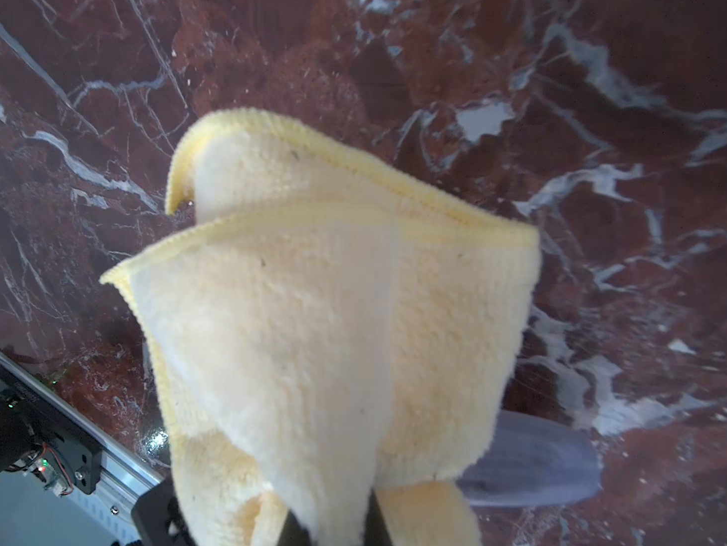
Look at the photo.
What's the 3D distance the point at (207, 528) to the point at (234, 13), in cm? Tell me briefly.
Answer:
That's roughly 20.1 centimeters.
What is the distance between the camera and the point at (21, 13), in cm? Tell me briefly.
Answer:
Close to 19.6 centimeters.
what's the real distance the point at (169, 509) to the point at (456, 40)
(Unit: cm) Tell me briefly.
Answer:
The distance is about 22.4 centimeters.
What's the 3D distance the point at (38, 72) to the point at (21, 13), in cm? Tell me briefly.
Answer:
About 3.2 centimeters, straight-line.
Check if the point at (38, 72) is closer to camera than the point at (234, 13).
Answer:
No.
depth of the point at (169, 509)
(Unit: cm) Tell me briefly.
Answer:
Somewhere near 14.1 centimeters.
